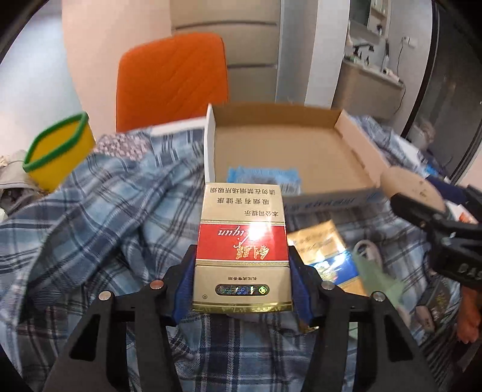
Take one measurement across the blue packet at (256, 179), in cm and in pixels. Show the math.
Physical size ≈ 7.6 cm
Opposite edges: (226, 178), (300, 182)
Size in pixels = sqrt((300 - 226)^2 + (182 - 178)^2) = 74 px
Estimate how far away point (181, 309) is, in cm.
7.0
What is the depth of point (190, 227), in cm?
18.4
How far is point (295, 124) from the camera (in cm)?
29.3
